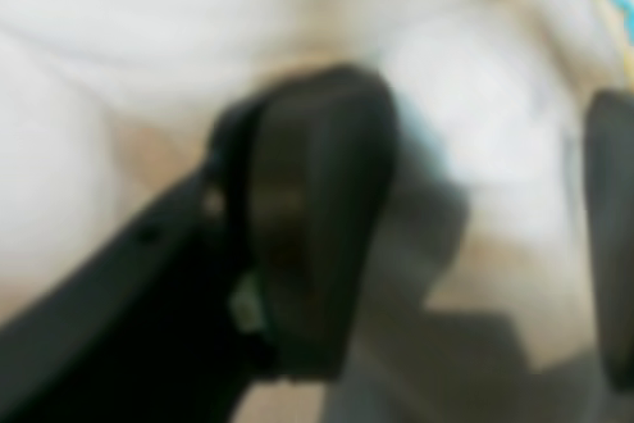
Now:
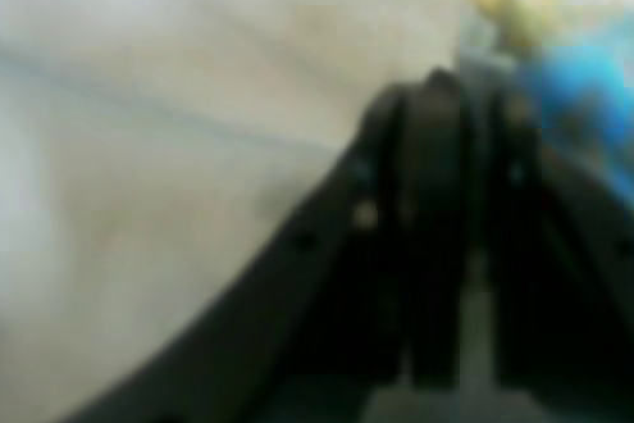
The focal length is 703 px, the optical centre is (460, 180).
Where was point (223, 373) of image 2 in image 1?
on the gripper
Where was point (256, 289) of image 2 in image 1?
on the gripper
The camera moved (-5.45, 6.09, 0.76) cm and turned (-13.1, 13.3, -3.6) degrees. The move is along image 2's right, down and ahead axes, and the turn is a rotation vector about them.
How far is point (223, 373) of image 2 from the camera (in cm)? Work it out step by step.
Same point in image 1: it moves with the camera, so can't triangulate
Depth by eye ≈ 6.4 cm
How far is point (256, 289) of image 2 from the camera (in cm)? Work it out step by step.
Same point in image 1: it moves with the camera, so can't triangulate
Depth by eye ≈ 7.6 cm
